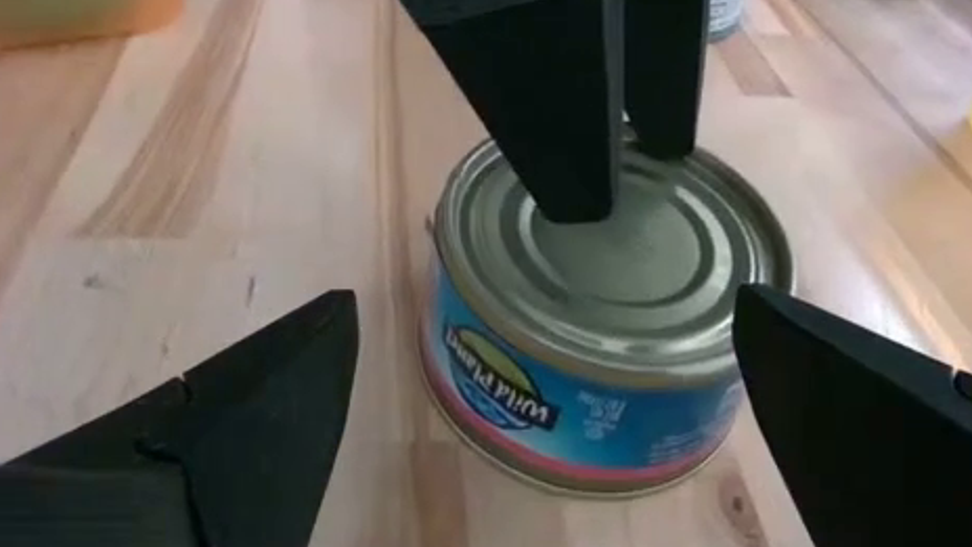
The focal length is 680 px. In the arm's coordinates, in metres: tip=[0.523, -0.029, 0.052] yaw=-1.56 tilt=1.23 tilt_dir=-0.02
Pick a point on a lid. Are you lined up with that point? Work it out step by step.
Lid: at (606, 294)
Where the gripper would land if it went straight down: (540, 430)
Gap right in the picture ≈ 0.013 m
Gap up in the picture ≈ 0.021 m
Picture right, in the arm's axes = (cos(yaw), sin(yaw)) = (cos(-1.56), sin(-1.56)) = (0.011, -1.000)
Picture up, in the arm's axes = (-sin(yaw), cos(yaw)) = (1.000, 0.011)
Move = gap right × picture right + gap up × picture up = 0.013 × (0.011, -1.000) + 0.021 × (1.000, 0.011) = (0.021, -0.013) m
Target = tip + move = (0.523, -0.029) + (0.021, -0.013) = (0.544, -0.042) m
Length of the move = √(0.021² + (-0.013)²) = 0.025 m
Lined up (within 0.02 m)? 0.025 ≥ 0.02, so no
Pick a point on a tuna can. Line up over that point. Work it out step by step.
Tuna can: at (581, 374)
Where the gripper would land if it went straight down: (540, 430)
Gap right in the picture ≈ 0.006 m
Gap up in the picture ≈ 0.003 m
Picture right, in the arm's axes = (cos(yaw), sin(yaw)) = (cos(-1.56), sin(-1.56)) = (0.011, -1.000)
Picture up, in the arm's axes = (-sin(yaw), cos(yaw)) = (1.000, 0.011)
Move = gap right × picture right + gap up × picture up = 0.006 × (0.011, -1.000) + 0.003 × (1.000, 0.011) = (0.003, -0.006) m
Target = tip + move = (0.523, -0.029) + (0.003, -0.006) = (0.526, -0.035) m
Length of the move = √(0.003² + (-0.006)²) = 0.007 m
Lined up already (within 0.02 m)? 0.007 < 0.02, so yes
